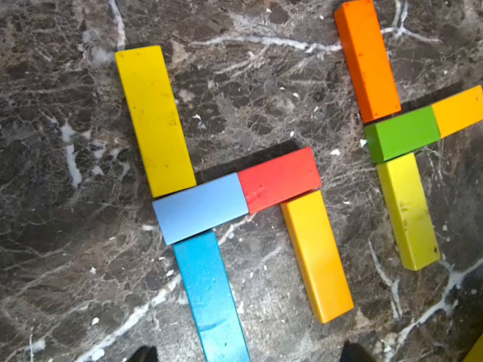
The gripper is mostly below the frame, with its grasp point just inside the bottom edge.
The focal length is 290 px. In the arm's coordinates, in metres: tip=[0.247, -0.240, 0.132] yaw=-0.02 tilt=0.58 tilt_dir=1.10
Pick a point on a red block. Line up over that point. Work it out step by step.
Red block: pixel (284, 176)
Where the gripper would land: (203, 281)
Gap right in the image ≈ 0.059 m
Gap up in the image ≈ 0.067 m
Image right, in the arm's axes = (cos(yaw), sin(yaw)) = (cos(-0.02), sin(-0.02)) = (1.000, -0.020)
Image up, in the arm's axes = (-sin(yaw), cos(yaw)) = (0.020, 1.000)
Move = gap right × image right + gap up × image up = 0.059 × (1.000, -0.020) + 0.067 × (0.020, 1.000) = (0.060, 0.066) m
New position = tip + move = (0.247, -0.240) + (0.060, 0.066) = (0.307, -0.174) m
Length of the move = √(0.060² + 0.066²) = 0.089 m
Lined up before the move (within 0.02 m)? 0.089 ≥ 0.02, so no
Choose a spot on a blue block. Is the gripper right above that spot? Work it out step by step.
Blue block: pixel (199, 260)
Where the gripper would land: (203, 281)
Gap right in the image ≈ -0.003 m
Gap up in the image ≈ 0.013 m
Image right, in the arm's axes = (cos(yaw), sin(yaw)) = (cos(-0.02), sin(-0.02)) = (1.000, -0.020)
Image up, in the arm's axes = (-sin(yaw), cos(yaw)) = (0.020, 1.000)
Move = gap right × image right + gap up × image up = -0.003 × (1.000, -0.020) + 0.013 × (0.020, 1.000) = (-0.003, 0.013) m
New position = tip + move = (0.247, -0.240) + (-0.003, 0.013) = (0.244, -0.227) m
Length of the move = √((-0.003)² + 0.013²) = 0.013 m
Lined up (within 0.02 m)? 0.013 < 0.02, so yes
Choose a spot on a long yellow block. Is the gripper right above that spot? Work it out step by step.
Long yellow block: pixel (142, 69)
Where the gripper would land: (203, 281)
Gap right in the image ≈ -0.041 m
Gap up in the image ≈ 0.130 m
Image right, in the arm's axes = (cos(yaw), sin(yaw)) = (cos(-0.02), sin(-0.02)) = (1.000, -0.020)
Image up, in the arm's axes = (-sin(yaw), cos(yaw)) = (0.020, 1.000)
Move = gap right × image right + gap up × image up = -0.041 × (1.000, -0.020) + 0.130 × (0.020, 1.000) = (-0.038, 0.131) m
New position = tip + move = (0.247, -0.240) + (-0.038, 0.131) = (0.209, -0.109) m
Length of the move = √((-0.038)² + 0.131²) = 0.136 m
Lined up (within 0.02 m)? 0.136 ≥ 0.02, so no
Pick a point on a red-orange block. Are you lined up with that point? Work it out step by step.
Red-orange block: pixel (356, 18)
Where the gripper would land: (203, 281)
Gap right in the image ≈ 0.119 m
Gap up in the image ≈ 0.187 m
Image right, in the arm's axes = (cos(yaw), sin(yaw)) = (cos(-0.02), sin(-0.02)) = (1.000, -0.020)
Image up, in the arm's axes = (-sin(yaw), cos(yaw)) = (0.020, 1.000)
Move = gap right × image right + gap up × image up = 0.119 × (1.000, -0.020) + 0.187 × (0.020, 1.000) = (0.123, 0.185) m
New position = tip + move = (0.247, -0.240) + (0.123, 0.185) = (0.370, -0.055) m
Length of the move = √(0.123² + 0.185²) = 0.222 m
Lined up (within 0.02 m)? 0.222 ≥ 0.02, so no
